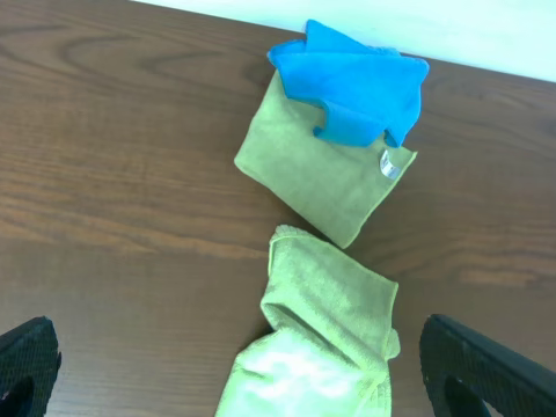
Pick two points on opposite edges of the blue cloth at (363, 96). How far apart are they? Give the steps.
Actual size ≈ 20.6 cm
Endpoints: (272, 63), (418, 116)
Apparent size = √((418 − 272)² + (116 − 63)²) = 155 px
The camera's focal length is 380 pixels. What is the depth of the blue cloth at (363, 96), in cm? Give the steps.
Distance = focal length × actual size / apparent size = 380 × 20.6 / 155 = 50.5 cm
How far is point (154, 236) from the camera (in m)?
0.413
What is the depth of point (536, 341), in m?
0.452
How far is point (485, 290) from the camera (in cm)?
46.4
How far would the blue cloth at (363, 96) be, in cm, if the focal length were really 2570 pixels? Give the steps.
Distance = focal length × actual size / apparent size = 2570 × 20.6 / 155 = 341.6 cm
